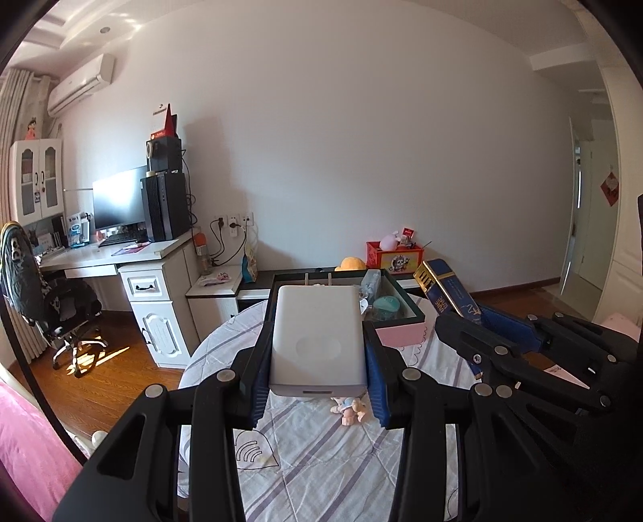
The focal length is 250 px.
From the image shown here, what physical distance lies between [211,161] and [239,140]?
21.8 centimetres

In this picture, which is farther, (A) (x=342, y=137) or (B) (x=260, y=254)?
(B) (x=260, y=254)

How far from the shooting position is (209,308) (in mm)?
1262

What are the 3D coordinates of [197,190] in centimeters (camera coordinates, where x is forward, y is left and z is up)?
(140.5, 75.2, 47.4)

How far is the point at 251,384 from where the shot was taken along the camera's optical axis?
0.07 meters

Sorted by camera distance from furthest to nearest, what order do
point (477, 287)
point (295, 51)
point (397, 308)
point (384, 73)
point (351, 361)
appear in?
point (477, 287) → point (384, 73) → point (295, 51) → point (397, 308) → point (351, 361)

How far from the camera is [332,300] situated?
110mm

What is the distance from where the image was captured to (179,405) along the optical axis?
6.3cm

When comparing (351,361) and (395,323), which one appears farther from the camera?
(395,323)

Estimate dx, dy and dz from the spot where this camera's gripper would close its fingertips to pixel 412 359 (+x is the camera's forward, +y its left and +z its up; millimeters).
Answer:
(238, -161, -124)

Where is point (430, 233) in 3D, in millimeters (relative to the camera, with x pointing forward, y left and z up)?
(1645, -824, 225)

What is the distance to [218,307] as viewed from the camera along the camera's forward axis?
1.26 m

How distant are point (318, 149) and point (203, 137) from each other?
0.74 metres

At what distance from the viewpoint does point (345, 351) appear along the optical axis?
9.4cm

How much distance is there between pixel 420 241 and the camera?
1.66 meters

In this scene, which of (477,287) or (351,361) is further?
(477,287)

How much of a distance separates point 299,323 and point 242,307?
50.38 inches

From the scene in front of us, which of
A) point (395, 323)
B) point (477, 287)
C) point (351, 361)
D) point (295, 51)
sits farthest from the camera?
point (477, 287)

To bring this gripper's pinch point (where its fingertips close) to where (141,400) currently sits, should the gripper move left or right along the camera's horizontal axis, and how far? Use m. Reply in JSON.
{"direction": "left", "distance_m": 0.056}

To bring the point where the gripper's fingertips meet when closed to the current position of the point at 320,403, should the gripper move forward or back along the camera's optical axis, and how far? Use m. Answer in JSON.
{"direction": "forward", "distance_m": 0.169}

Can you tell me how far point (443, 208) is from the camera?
159.7cm

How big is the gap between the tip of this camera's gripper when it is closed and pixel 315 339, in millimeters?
34

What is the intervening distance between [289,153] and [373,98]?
67.8 cm

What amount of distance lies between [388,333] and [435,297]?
0.28 meters

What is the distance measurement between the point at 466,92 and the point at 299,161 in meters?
1.47

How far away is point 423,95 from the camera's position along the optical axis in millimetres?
1328

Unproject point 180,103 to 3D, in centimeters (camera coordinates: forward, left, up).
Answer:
(120.5, 89.8, 107.0)
